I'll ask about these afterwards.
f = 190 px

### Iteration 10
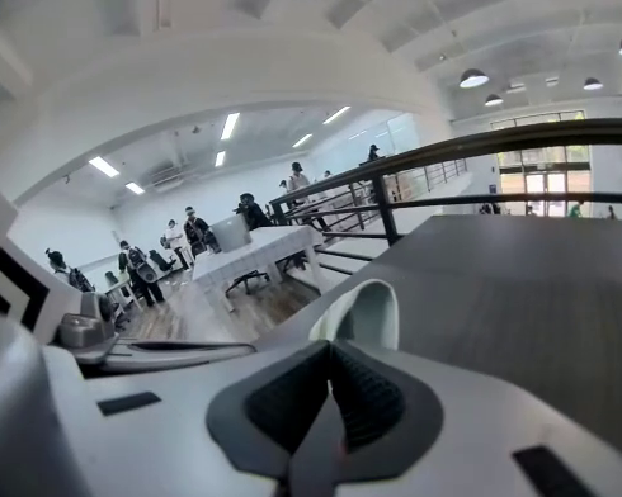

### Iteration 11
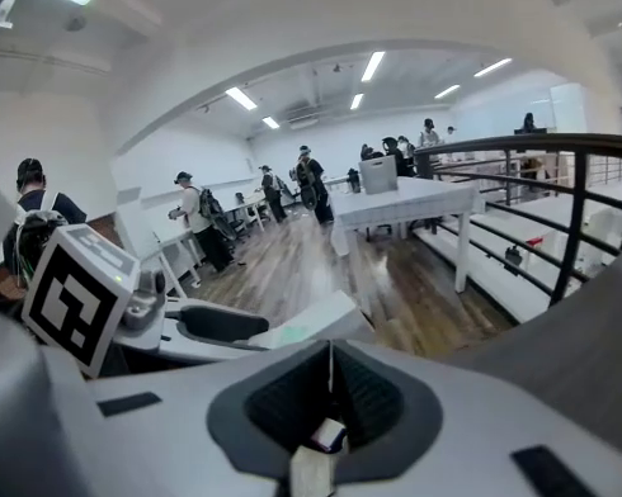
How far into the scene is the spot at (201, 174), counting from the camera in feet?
12.8
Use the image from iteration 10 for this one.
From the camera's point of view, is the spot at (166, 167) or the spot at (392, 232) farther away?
spot at (166, 167)
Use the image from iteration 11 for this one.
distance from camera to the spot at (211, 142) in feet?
14.2
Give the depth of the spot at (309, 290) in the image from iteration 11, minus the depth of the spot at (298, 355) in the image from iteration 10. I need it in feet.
5.5
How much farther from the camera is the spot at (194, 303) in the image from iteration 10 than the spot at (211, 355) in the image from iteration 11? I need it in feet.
8.8
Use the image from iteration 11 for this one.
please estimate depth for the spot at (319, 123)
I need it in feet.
17.1
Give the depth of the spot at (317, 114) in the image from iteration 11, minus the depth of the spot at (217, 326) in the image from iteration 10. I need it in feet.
10.4
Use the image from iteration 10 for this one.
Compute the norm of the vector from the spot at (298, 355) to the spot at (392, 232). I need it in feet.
3.4
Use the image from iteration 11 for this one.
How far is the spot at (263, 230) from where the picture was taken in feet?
15.3
